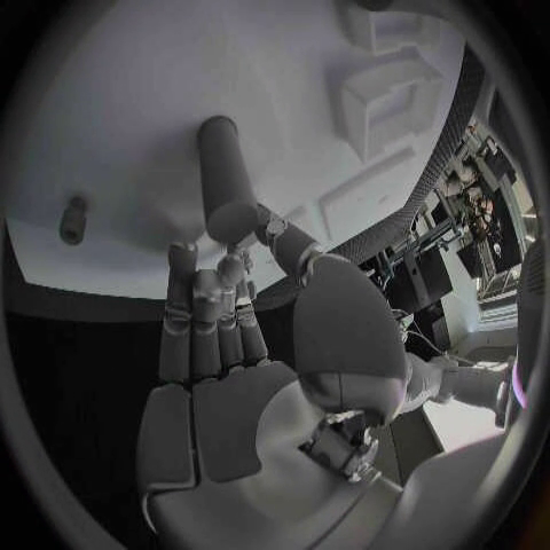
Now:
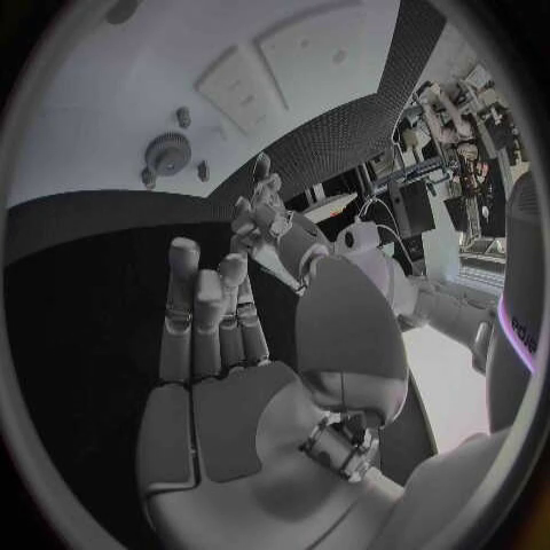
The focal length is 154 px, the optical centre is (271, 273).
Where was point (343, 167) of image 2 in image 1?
[365, 258]
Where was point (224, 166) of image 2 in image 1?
[266, 284]
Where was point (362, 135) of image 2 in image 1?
[385, 235]
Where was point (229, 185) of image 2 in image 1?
[266, 292]
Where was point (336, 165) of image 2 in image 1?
[359, 260]
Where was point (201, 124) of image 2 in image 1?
[256, 264]
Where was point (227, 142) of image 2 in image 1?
[274, 271]
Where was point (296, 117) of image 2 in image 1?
[334, 244]
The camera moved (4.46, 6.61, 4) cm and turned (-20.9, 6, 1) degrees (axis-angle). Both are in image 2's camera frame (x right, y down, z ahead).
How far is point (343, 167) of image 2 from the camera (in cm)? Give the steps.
In image 1: (365, 258)
Lens distortion: too large to triangulate
Estimated depth ≈ 48.3 cm
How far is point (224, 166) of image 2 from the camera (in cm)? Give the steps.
In image 1: (266, 284)
Lens distortion: too large to triangulate
Estimated depth ≈ 24.9 cm
